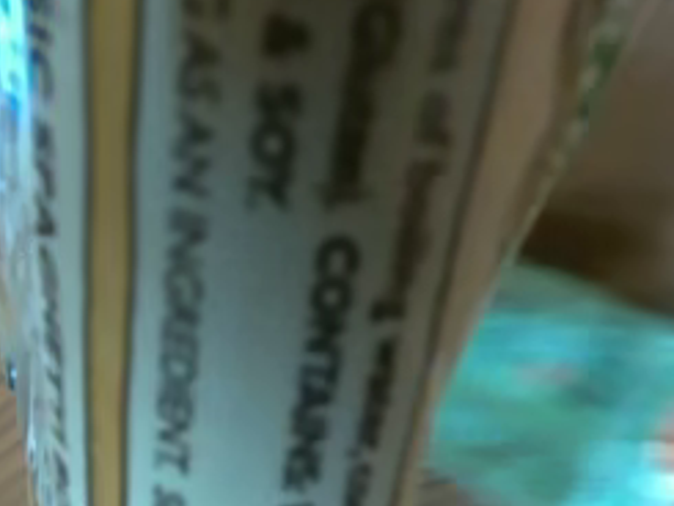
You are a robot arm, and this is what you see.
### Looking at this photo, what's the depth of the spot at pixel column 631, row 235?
283 mm.

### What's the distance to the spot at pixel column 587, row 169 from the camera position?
286 mm.

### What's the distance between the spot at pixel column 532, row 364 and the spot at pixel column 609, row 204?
54 mm.

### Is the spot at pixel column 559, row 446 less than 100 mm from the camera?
No.

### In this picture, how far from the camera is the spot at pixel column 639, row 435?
273 mm.

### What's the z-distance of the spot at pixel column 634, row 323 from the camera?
276 mm.

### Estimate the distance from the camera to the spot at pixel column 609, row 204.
284 mm.

